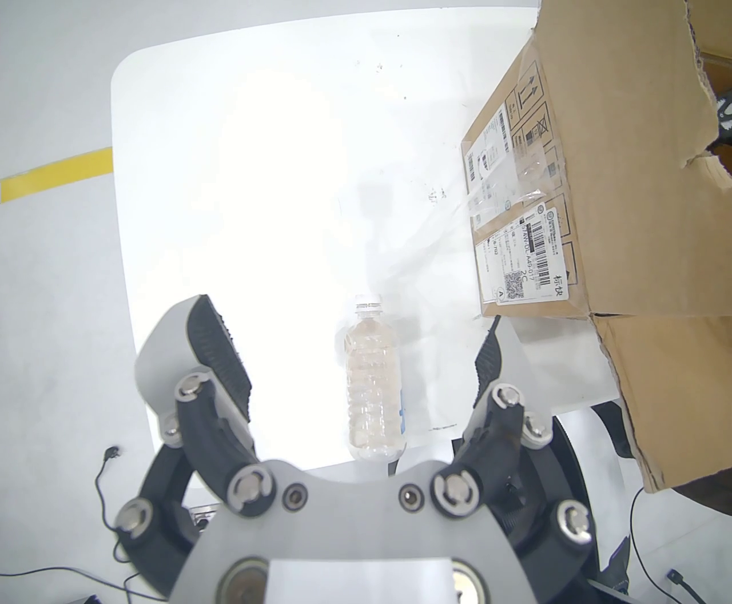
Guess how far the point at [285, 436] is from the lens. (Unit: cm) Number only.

33.7

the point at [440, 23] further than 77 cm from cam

No.

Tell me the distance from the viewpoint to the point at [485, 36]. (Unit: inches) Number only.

14.3

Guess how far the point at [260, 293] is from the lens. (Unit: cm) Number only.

34.1

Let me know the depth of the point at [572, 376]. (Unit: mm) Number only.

358

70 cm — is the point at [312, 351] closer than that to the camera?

Yes.

